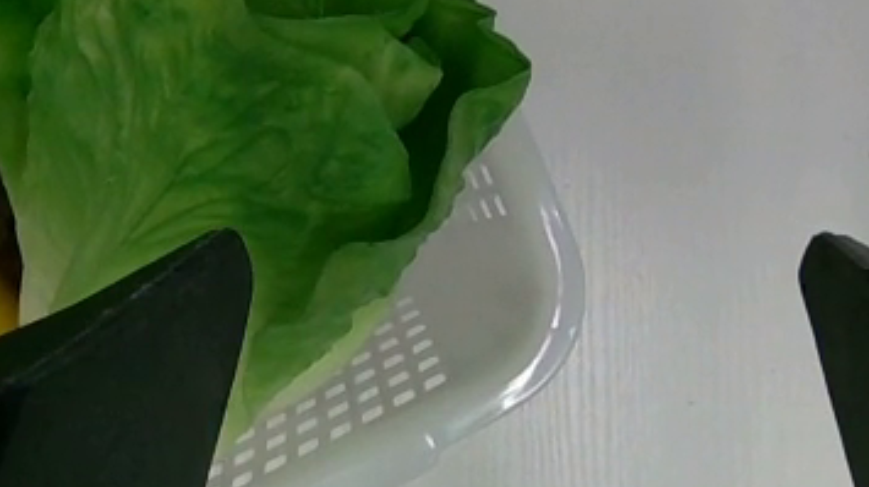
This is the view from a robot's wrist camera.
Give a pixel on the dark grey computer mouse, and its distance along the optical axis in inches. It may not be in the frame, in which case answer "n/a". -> n/a
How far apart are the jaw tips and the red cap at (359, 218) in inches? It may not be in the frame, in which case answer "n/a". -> n/a
